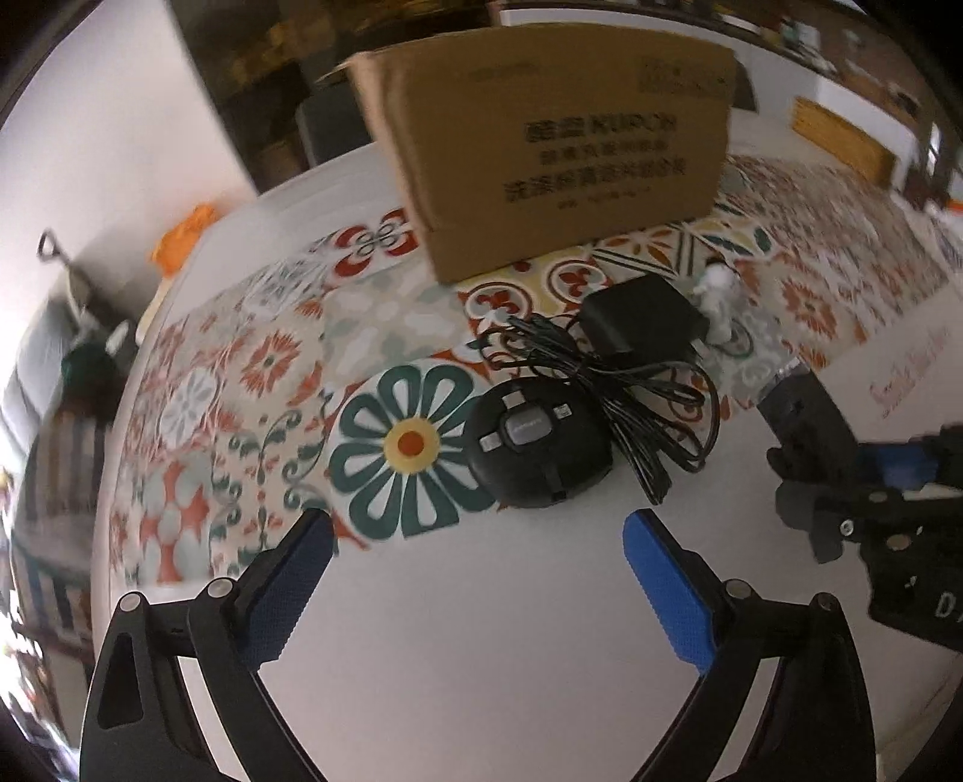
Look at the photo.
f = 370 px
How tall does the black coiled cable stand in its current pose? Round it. Its top is 1 in up.
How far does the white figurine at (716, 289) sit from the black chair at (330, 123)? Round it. I'd say 35 in.
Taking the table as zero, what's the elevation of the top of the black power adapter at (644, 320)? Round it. It reaches 1 in.
